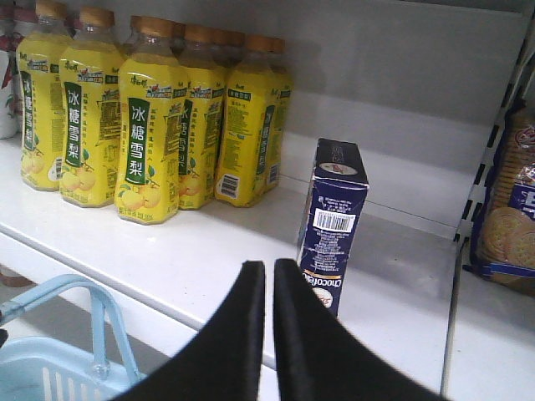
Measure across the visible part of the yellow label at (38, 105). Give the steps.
Physical size ≈ 17.7 cm
Opposite edges: (33, 187), (44, 34)
Apparent size = √((44 - 33)² + (187 - 34)²) = 153 px
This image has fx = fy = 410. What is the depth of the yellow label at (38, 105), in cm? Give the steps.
Distance = focal length × physical size / apparent size = 410 × 17.7 / 153 = 47.4 cm
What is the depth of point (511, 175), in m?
0.437
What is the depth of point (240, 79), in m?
0.493
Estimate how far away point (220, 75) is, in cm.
48.1
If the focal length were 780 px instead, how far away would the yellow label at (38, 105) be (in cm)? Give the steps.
Distance = focal length × physical size / apparent size = 780 × 17.7 / 153 = 90.2 cm
